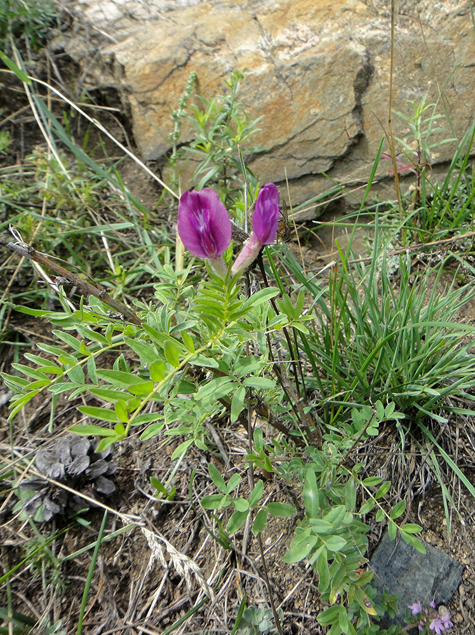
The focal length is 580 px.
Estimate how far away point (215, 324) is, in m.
0.217
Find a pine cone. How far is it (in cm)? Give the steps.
Location: (70, 472)
Edges: (25, 509), (108, 449)
Apparent size = √((108 - 25)² + (509 - 449)²) = 102 px
Actual size ≈ 5.6 cm
Distance from the camera = focal length × actual size / apparent size = 580 × 5.6 / 102 = 31.8 cm
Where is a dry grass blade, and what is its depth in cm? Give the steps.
Location: (176, 561)
Edges: (141, 528), (214, 594)
Apparent size = √((214 - 141)² + (594 - 528)²) = 98 px
Actual size ≈ 4.7 cm
Distance from the camera = focal length × actual size / apparent size = 580 × 4.7 / 98 = 27.8 cm
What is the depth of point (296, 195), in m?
0.446
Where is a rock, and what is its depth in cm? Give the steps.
Location: (414, 574)
Edges: (369, 566), (460, 583)
Apparent size = √((460 - 369)² + (583 - 566)²) = 93 px
Actual size ≈ 4.3 cm
Distance from the camera = focal length × actual size / apparent size = 580 × 4.3 / 93 = 26.8 cm
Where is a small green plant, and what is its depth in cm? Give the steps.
Location: (221, 141)
Edges: (225, 205), (235, 70)
Apparent size = √((235 - 225)² + (205 - 70)²) = 135 px
Actual size ≈ 9.5 cm
Distance from the camera = focal length × actual size / apparent size = 580 × 9.5 / 135 = 40.8 cm
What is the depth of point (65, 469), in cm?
31.6
